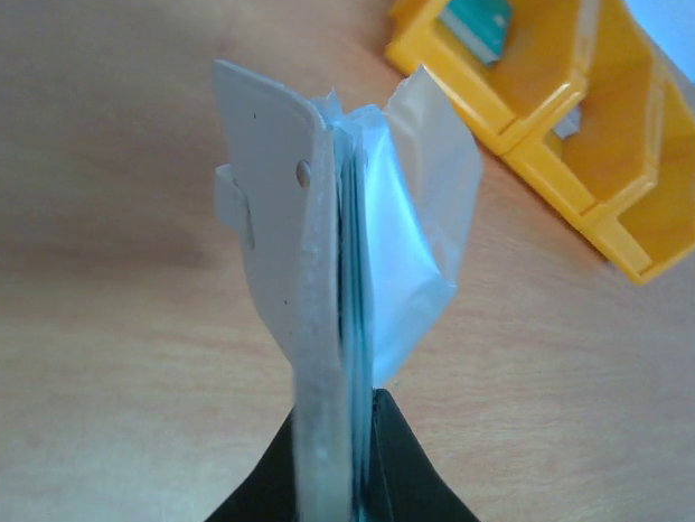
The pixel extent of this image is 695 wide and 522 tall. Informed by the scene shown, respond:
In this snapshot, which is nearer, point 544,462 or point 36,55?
point 36,55

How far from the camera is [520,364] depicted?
36.0 cm

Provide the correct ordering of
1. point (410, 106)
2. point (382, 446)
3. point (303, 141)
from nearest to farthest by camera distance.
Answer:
1. point (382, 446)
2. point (303, 141)
3. point (410, 106)

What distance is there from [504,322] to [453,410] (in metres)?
0.088

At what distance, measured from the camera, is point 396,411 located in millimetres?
81

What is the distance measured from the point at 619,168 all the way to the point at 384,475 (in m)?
0.405

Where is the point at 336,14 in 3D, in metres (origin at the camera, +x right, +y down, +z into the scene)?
(-0.007, -0.163, 0.286)

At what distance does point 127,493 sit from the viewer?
18.7 cm

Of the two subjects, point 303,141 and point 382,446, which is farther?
point 303,141

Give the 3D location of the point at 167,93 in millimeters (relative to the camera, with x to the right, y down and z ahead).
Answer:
(-90, -83, 215)

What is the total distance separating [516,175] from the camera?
38.7cm

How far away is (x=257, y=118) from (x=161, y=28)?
0.157 m

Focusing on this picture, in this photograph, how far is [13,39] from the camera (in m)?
0.180

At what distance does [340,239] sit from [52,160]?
0.170 metres

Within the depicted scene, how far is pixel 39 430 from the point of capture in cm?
17.2

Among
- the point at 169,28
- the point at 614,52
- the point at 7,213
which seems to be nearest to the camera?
the point at 7,213

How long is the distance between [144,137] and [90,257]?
0.062 m

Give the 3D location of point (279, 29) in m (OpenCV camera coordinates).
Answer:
(-0.041, -0.138, 0.259)

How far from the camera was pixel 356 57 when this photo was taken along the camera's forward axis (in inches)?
11.49

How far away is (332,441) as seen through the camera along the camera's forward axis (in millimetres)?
63

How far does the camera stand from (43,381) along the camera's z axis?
17.4 cm

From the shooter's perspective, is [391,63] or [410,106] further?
[391,63]

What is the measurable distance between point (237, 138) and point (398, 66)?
20.4 cm
